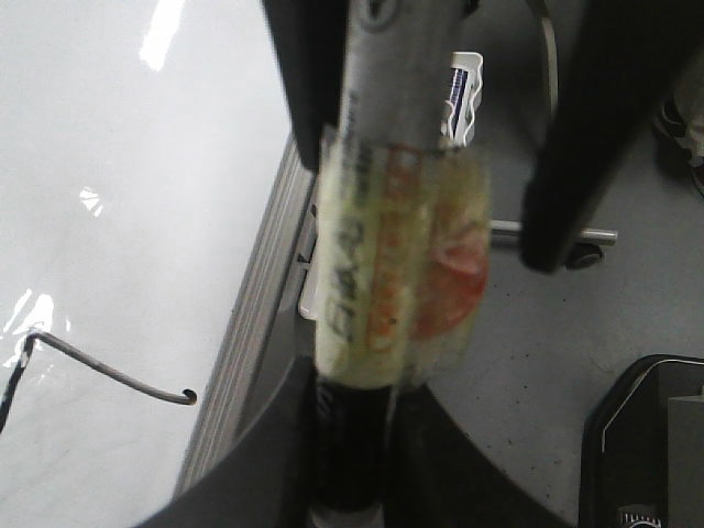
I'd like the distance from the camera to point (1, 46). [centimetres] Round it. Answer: 21cm.
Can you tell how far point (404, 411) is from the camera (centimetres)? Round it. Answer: 9cm.
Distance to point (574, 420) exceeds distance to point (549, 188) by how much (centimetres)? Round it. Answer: 87cm.
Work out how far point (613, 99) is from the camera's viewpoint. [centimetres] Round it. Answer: 6cm.
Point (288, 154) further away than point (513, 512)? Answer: Yes.
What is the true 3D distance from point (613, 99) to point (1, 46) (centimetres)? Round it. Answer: 23cm.
